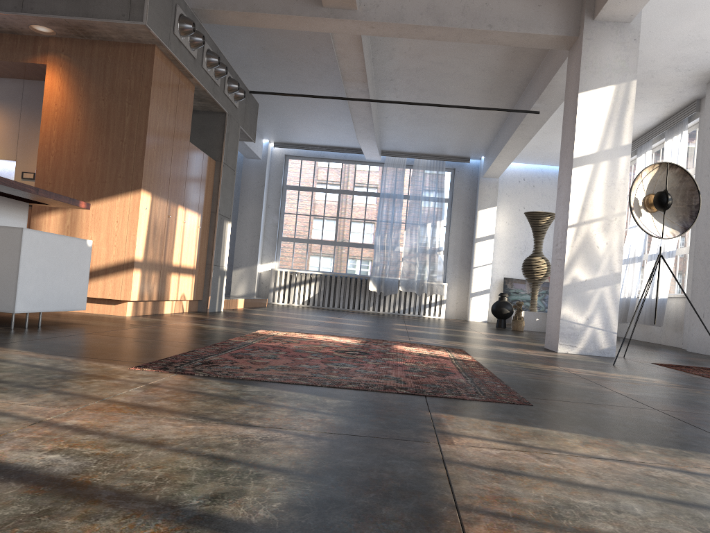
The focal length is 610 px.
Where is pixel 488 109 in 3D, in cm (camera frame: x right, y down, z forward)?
(161, -256, 922)

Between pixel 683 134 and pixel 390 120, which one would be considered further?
pixel 390 120

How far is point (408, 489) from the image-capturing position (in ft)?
4.47

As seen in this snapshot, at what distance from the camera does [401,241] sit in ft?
50.1

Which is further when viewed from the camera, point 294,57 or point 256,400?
point 294,57

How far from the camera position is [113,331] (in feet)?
14.5

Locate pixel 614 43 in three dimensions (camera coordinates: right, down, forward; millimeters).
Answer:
(2424, -2456, 6380)

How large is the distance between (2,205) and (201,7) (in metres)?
3.33

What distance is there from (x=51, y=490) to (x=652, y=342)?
448 inches

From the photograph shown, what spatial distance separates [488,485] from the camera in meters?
1.45

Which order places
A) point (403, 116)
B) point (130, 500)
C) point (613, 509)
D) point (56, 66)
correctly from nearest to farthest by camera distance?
point (130, 500), point (613, 509), point (56, 66), point (403, 116)

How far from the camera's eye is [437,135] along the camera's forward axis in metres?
13.3

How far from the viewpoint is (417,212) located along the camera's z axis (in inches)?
594

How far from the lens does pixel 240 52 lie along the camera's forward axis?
946cm

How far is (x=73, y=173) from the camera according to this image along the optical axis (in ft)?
20.0

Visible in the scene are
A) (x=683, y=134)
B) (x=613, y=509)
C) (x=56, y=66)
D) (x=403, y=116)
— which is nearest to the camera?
(x=613, y=509)

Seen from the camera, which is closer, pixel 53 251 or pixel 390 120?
pixel 53 251

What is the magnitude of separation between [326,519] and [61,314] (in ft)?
17.5

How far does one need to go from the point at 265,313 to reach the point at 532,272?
5.54 meters

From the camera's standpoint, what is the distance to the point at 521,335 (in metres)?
9.44

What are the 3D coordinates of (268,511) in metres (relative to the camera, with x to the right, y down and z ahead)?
(-0.21, 0.44, 1.15)

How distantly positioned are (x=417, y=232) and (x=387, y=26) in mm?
8488

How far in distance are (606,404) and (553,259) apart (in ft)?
13.3
